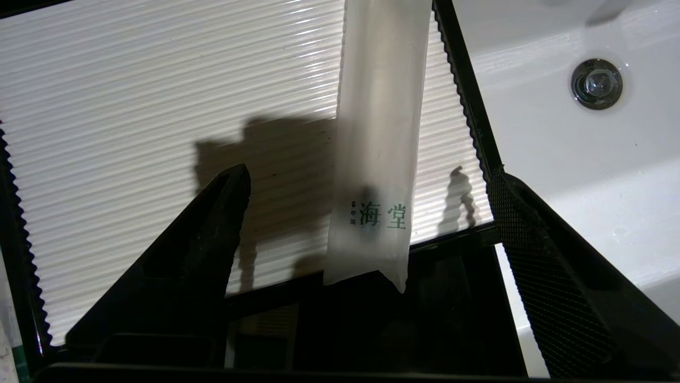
**Question:** Give me the depth of the spot at <408, 246>.
(1) 34 centimetres (2) 8 centimetres (3) 16 centimetres
**Answer:** 3

**Question:** Okay, the spot at <644, 83> versus the spot at <264, 96>: which one's closer to the camera?
(1) the spot at <264, 96> (2) the spot at <644, 83>
**Answer:** 1

**Question:** Depth reading at the spot at <279, 160>?
(1) 16 centimetres (2) 36 centimetres
**Answer:** 1

**Question:** What's the z-distance of the spot at <325, 251> from the camera?
(1) 71 centimetres (2) 34 centimetres (3) 8 centimetres (4) 16 centimetres
**Answer:** 4

**Question:** Give me the range from the camera to the spot at <245, 140>.
(1) 71 centimetres (2) 17 centimetres (3) 27 centimetres (4) 44 centimetres
**Answer:** 2

**Question:** the depth at the spot at <257, 151>?
(1) 9 centimetres (2) 5 centimetres (3) 3 centimetres (4) 16 centimetres
**Answer:** 4

